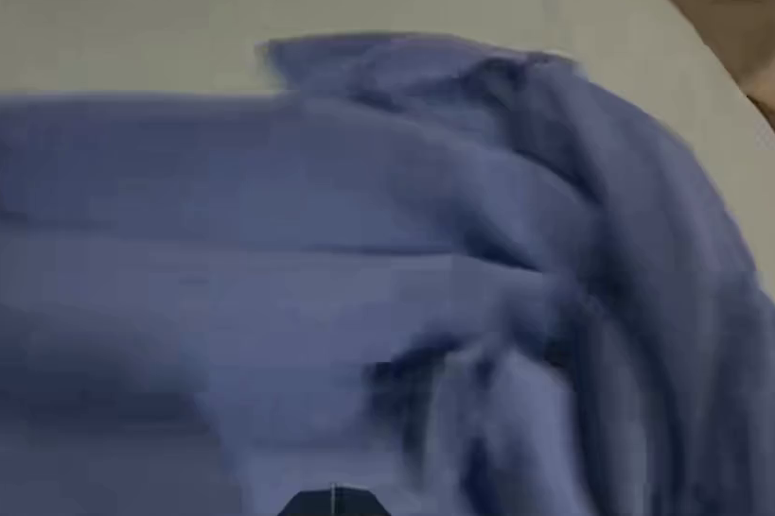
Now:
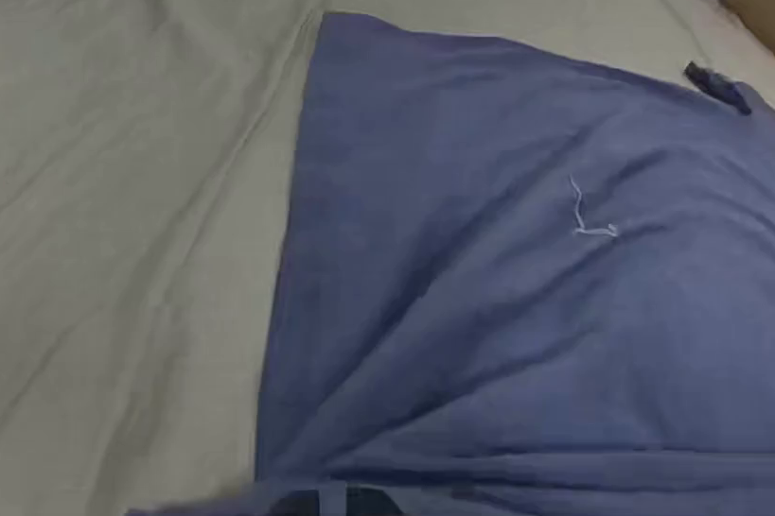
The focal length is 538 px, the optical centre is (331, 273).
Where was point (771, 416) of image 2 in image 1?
out of view
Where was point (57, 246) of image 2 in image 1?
out of view
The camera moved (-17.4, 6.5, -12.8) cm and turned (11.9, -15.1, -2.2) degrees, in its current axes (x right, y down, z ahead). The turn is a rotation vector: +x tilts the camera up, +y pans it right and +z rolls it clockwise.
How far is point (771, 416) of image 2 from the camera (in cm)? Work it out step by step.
Same point in image 1: out of view, so can't triangulate
Estimated depth ≈ 22.6 cm
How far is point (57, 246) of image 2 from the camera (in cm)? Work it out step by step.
Same point in image 1: out of view, so can't triangulate
Estimated depth ≈ 25.1 cm
